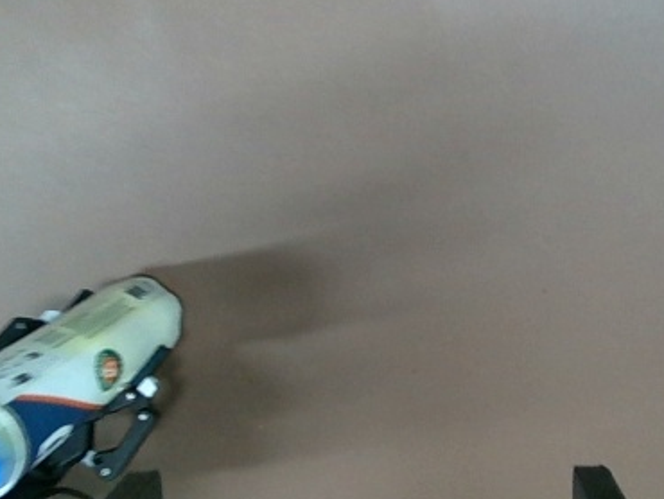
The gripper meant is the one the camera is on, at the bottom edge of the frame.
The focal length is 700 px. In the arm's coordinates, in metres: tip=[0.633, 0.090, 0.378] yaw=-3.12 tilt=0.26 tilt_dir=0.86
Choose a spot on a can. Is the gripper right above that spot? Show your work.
Can: pixel (69, 350)
Where the gripper would land: (481, 157)
Error right in the image ~ -0.258 m
Error up in the image ~ -0.105 m
Image right, in the arm's axes = (cos(yaw), sin(yaw)) = (cos(-3.12), sin(-3.12)) = (-1.000, -0.022)
Image up, in the arm's axes = (-sin(yaw), cos(yaw)) = (0.022, -1.000)
Move = error right * image right + error up * image up = -0.258 * (-1.000, -0.022) + (-0.105) * (0.022, -1.000) = (0.256, 0.111) m
Goal = tip + move = (0.633, 0.090) + (0.256, 0.111) = (0.889, 0.201) m
Distance to move = sqrt(0.256**2 + 0.111**2) = 0.279 m
Lined up (within 0.02 m)? 0.279 >= 0.02, so no
